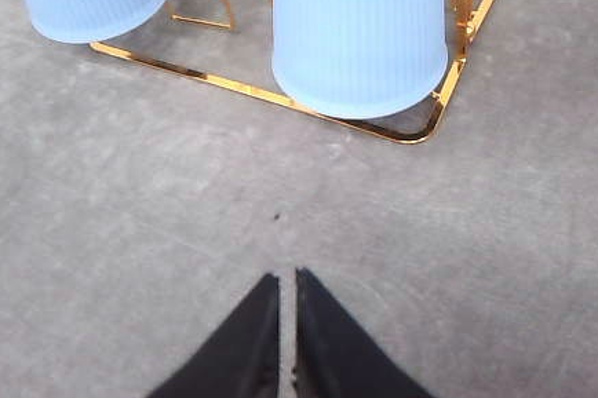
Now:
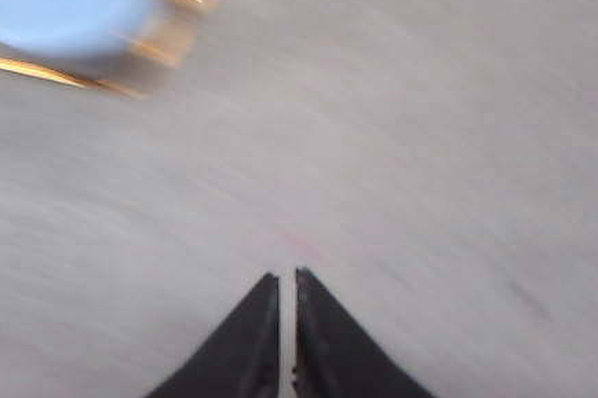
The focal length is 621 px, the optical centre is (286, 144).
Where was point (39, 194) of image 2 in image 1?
[326, 252]
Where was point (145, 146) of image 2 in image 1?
[424, 204]
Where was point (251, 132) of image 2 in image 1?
[539, 196]
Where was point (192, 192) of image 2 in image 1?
[478, 265]
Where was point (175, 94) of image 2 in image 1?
[450, 141]
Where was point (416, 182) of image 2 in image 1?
out of view
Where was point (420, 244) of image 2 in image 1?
out of view
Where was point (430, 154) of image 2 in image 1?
out of view
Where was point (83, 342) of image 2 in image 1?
out of view
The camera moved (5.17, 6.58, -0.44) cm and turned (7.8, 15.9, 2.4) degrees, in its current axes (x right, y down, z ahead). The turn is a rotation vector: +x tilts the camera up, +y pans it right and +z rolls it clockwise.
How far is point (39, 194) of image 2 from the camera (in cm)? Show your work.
In image 1: (326, 252)
Lens distortion: small
Without the rotation = (326, 252) rotated by (-7.8, -15.9, -2.4) degrees = (156, 347)
Parallax in y = 347 − 194 = 153 px
Pixels from centre = 347 − 144 = 203 px
Depth = (focal length × move down − pixels from centre × move ahead) / parallax = (621 × 6.58 − 203 × (-0.44)) / 153 = (4086.18 − (-89.32)) / 153 = 4175.5 / 153 = 27.3 cm
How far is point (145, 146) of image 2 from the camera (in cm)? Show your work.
In image 1: (424, 204)
Lens distortion: small
Without the rotation = (424, 204) rotated by (-7.8, -15.9, -2.4) degrees = (254, 287)
Parallax in y = 287 − 146 = 141 px
Pixels from centre = 287 − 144 = 143 px
Depth = (focal length × move down − pixels from centre × move ahead) / parallax = (621 × 6.58 − 143 × (-0.44)) / 141 = (4086.18 − (-62.92)) / 141 = 4149.1 / 141 = 29.4 cm
